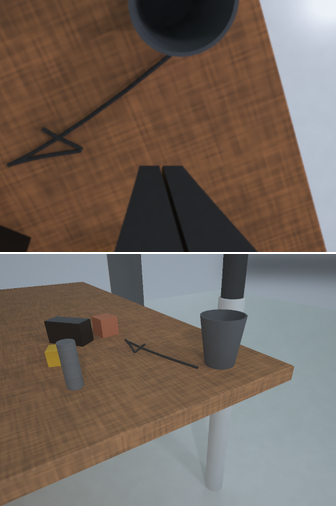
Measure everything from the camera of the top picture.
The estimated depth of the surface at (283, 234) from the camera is 438 mm.
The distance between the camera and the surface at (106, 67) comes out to 339 mm.
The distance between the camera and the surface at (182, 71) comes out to 352 mm.
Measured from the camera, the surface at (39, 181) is 369 mm away.
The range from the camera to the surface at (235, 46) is 352 mm.
